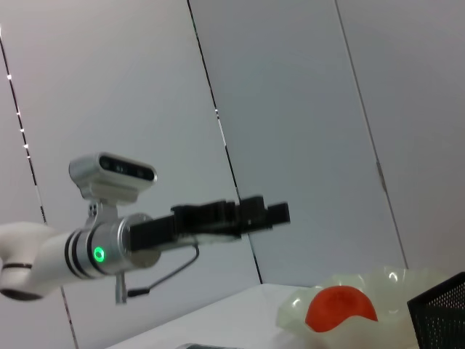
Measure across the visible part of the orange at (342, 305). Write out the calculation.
Actual span ~ 7.8 cm
Edges: (306, 313), (370, 300)
Span in the image = sqrt((370 - 306)**2 + (313 - 300)**2) = 65 px
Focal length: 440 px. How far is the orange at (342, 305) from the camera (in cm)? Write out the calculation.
Distance = focal length * actual span / span in the image = 440 * 7.8 / 65 = 52.8 cm
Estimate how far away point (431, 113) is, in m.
0.583
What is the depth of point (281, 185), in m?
0.872
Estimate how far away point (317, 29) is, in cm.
71.6
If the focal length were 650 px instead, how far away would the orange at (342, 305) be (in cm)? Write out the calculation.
Distance = focal length * actual span / span in the image = 650 * 7.8 / 65 = 78.0 cm
